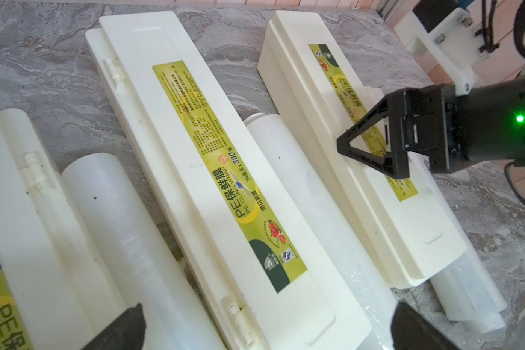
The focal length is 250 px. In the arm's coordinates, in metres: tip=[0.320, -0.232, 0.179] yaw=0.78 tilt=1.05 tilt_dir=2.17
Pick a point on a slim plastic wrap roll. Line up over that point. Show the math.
Slim plastic wrap roll: at (184, 344)
Going straight down, the gripper lands at: (227, 324)
Offset right in the image ≈ -0.025 m
Offset up in the image ≈ -0.010 m
Image right, in the arm's axes = (cos(yaw), sin(yaw)) = (cos(0.78), sin(0.78)) = (0.711, 0.703)
Image up, in the arm's axes = (-sin(yaw), cos(yaw)) = (-0.703, 0.711)
Move = offset right · image right + offset up · image up = -0.025 · (0.711, 0.703) + (-0.010) · (-0.703, 0.711) = (-0.011, -0.025) m
New position = tip + move = (0.320, -0.232) + (-0.011, -0.025) = (0.309, -0.257) m
Length of the move = √((-0.011)² + (-0.025)²) = 0.027 m
Already lined up (within 0.02 m)? 0.027 ≥ 0.02, so no
